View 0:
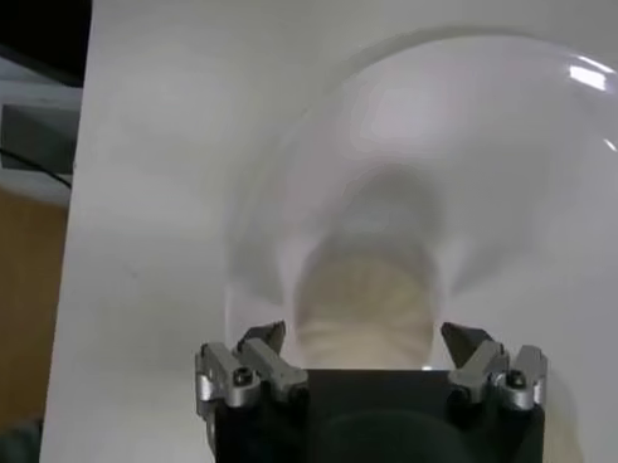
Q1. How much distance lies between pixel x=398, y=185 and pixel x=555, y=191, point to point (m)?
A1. 0.101

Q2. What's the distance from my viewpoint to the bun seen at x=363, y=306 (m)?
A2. 0.250

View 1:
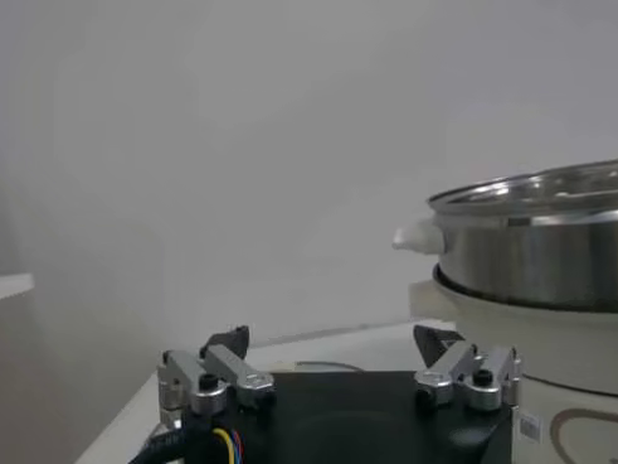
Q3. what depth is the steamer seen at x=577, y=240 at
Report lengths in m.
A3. 0.250

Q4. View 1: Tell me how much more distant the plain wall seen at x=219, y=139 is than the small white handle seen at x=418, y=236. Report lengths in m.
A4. 0.300

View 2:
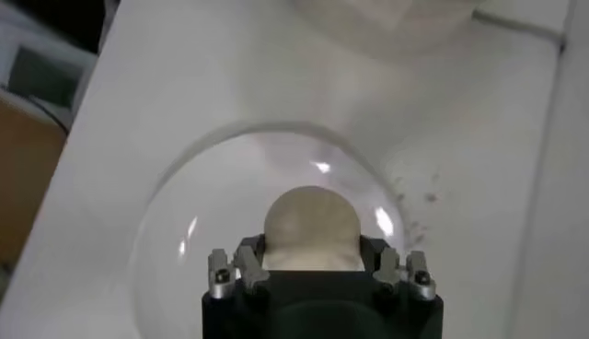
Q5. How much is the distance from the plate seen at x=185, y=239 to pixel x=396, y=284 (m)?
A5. 0.254

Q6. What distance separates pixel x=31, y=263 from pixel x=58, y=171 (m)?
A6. 0.098

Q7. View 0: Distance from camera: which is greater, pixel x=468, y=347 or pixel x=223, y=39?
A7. pixel x=223, y=39

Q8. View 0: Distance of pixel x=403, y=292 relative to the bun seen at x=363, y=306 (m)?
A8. 0.026

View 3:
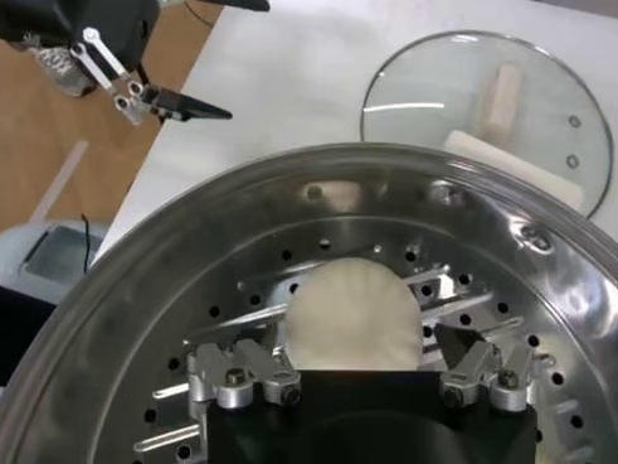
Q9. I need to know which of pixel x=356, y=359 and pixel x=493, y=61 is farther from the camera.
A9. pixel x=493, y=61

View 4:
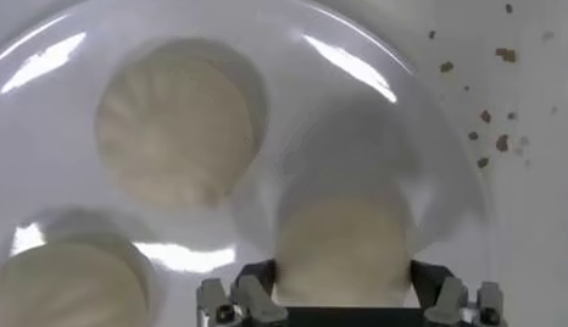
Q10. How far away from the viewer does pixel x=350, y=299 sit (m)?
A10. 0.215

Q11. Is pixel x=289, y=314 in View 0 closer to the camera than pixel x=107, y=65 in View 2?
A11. yes

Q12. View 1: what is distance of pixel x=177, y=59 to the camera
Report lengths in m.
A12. 0.644

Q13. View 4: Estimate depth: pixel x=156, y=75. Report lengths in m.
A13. 0.228

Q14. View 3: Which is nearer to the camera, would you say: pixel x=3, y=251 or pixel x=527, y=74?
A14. pixel x=527, y=74

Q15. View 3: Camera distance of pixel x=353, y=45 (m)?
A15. 0.524

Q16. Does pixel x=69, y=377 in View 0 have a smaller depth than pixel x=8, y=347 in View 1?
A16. yes

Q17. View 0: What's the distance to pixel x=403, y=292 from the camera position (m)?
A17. 0.251

